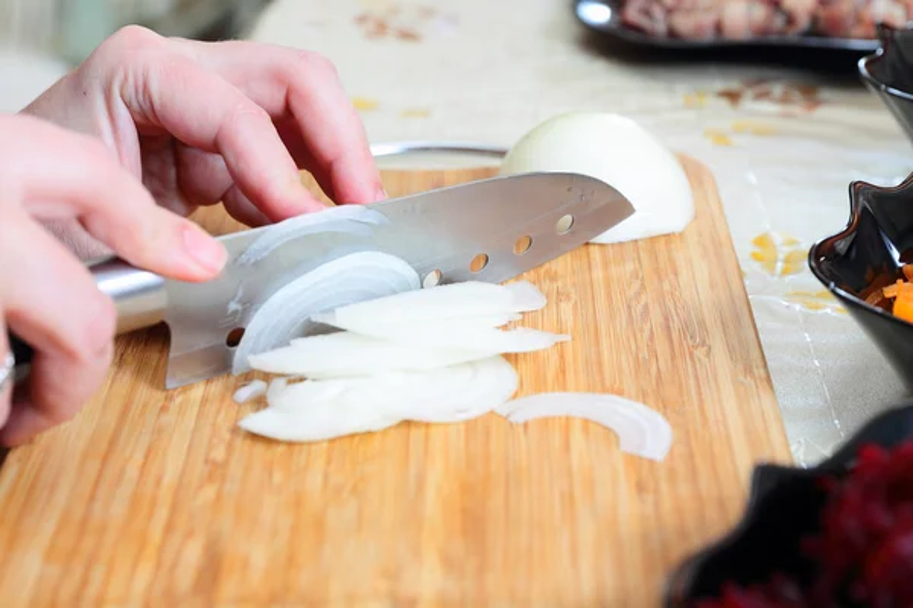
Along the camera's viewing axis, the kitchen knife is 50 cm out.
